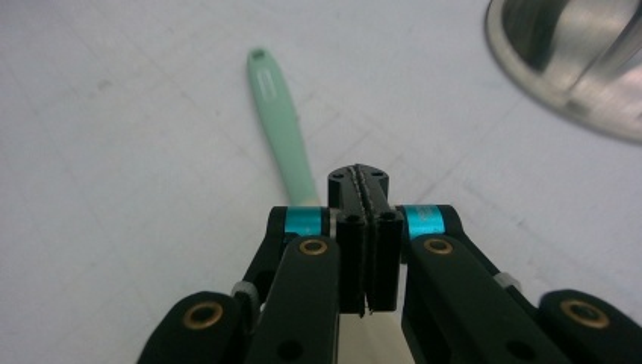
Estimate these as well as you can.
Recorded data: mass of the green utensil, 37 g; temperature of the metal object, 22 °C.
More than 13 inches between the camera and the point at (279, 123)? No.
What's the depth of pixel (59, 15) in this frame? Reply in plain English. I'd say 9.5 inches.
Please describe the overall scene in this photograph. A black robotic gripper with its jaws closed together extends into view over a whitish surface. Beyond it lies a pale green utensil-like object with a hole near its end. Part of a shiny, rounded metal object is visible in the upper right corner.
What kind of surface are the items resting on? A flat, whitish surface.
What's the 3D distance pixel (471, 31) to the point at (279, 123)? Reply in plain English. About 4.6 inches apart.
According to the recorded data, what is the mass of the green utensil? 37 g.
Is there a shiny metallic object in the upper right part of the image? Yes, a shiny metallic object is partly visible there.
